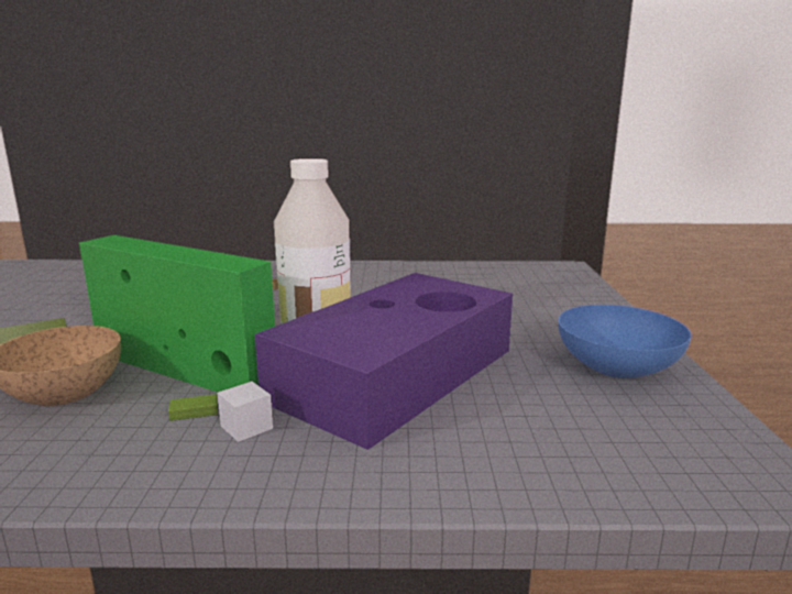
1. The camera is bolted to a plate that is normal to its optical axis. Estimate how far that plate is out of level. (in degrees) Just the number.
71
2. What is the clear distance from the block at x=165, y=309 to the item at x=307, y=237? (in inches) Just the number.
2.0
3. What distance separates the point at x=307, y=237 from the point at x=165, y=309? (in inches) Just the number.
4.9
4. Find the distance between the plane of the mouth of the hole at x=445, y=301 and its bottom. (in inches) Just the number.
0.5
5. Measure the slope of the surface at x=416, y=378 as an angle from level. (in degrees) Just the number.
90
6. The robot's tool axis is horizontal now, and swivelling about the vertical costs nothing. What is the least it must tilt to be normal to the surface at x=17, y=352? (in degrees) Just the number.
14
